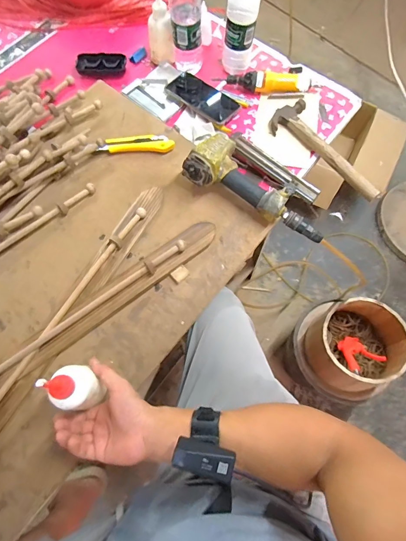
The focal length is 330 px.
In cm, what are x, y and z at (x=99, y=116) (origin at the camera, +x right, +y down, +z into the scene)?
(-21.2, -31.6, 67.5)

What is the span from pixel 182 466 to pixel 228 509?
0.394 feet

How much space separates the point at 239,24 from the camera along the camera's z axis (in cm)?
63.6

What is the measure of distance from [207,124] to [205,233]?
24.8 centimetres

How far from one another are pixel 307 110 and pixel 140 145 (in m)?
0.365

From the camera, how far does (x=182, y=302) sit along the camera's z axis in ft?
1.861

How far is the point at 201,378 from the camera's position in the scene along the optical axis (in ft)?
1.841

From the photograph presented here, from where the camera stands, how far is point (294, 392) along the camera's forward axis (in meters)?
1.091

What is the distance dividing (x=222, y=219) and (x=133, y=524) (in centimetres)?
48.0

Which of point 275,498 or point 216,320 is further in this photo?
point 216,320

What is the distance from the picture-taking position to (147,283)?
1.834 feet

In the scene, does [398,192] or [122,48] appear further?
[398,192]

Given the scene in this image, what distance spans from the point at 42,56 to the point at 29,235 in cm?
46.9

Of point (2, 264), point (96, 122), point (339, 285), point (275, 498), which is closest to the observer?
point (275, 498)

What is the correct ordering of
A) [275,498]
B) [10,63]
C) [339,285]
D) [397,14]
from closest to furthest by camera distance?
[275,498] → [10,63] → [339,285] → [397,14]

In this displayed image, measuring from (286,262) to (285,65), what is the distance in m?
0.667

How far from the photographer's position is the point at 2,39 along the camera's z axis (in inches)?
30.11

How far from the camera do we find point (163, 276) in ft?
1.879

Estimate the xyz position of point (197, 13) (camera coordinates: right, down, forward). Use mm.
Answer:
(-10, -496, 634)

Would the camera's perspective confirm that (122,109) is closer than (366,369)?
Yes

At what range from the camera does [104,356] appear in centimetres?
53.6

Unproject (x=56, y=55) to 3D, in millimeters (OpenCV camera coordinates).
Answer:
(-343, -505, 771)

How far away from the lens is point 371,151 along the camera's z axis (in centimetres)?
116.3
